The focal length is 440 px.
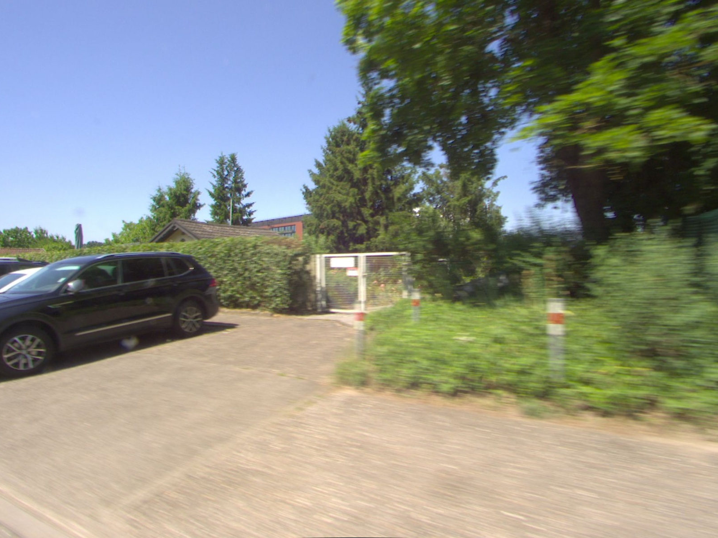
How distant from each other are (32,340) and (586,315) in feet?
24.9

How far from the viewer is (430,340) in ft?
16.0

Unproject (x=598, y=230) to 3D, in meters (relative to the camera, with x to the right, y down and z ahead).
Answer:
(4.23, -0.65, 7.88)

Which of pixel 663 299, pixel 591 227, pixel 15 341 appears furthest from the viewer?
pixel 591 227

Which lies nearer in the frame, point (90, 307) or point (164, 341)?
point (90, 307)

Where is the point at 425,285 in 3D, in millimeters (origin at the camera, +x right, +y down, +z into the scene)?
(1439, 355, 9601)

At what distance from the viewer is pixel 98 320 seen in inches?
275

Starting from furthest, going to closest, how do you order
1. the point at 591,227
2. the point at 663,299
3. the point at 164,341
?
the point at 164,341 → the point at 591,227 → the point at 663,299

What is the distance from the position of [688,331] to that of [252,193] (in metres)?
51.3

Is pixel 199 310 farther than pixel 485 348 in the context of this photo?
Yes

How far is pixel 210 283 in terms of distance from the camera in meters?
9.07

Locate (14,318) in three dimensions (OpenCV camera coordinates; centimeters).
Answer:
(-476, 65, 600)

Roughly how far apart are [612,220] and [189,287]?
7.92 metres

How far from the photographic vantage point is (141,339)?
27.0ft

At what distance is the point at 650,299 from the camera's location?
13.2ft

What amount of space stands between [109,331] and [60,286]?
1.00 meters

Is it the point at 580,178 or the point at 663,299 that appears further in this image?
the point at 580,178

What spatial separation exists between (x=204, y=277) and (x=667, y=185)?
9.03m

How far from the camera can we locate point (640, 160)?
16.9 feet

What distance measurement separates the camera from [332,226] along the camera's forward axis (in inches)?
978

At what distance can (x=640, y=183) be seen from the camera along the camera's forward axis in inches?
346

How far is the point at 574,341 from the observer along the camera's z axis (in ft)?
15.1

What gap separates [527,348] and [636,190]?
614cm
